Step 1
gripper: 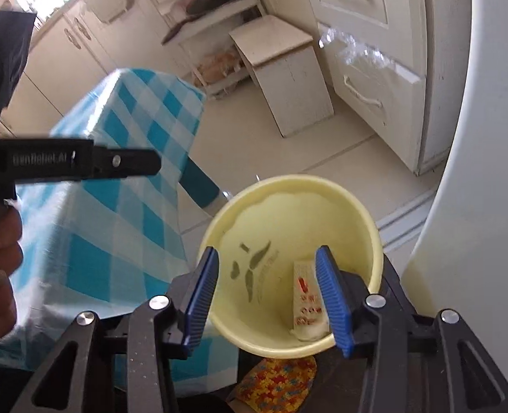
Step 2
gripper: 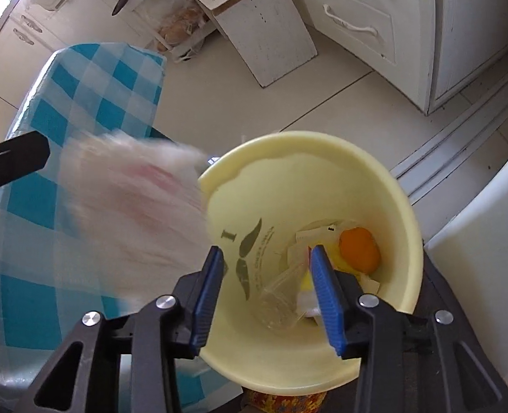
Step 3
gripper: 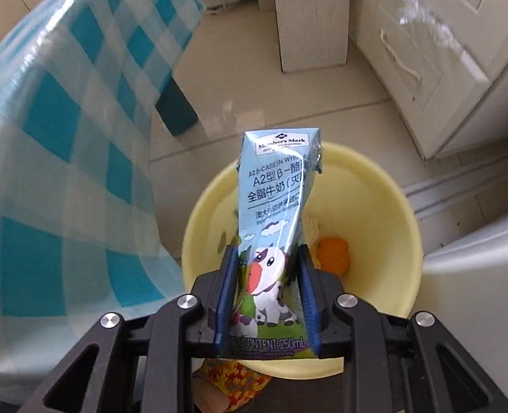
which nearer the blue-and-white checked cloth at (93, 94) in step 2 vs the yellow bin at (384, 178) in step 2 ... the yellow bin
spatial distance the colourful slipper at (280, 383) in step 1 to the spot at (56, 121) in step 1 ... 151.3 cm
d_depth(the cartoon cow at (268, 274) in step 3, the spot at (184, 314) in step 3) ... 2.6 cm
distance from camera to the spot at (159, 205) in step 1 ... 41.5 cm
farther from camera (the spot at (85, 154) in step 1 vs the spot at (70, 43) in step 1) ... the spot at (70, 43) in step 1
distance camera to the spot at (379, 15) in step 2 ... 24.6 cm
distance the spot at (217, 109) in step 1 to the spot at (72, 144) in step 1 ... 95.0 cm
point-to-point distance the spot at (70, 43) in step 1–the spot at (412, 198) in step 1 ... 143.7 cm
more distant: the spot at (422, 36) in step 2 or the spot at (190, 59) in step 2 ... the spot at (190, 59) in step 2
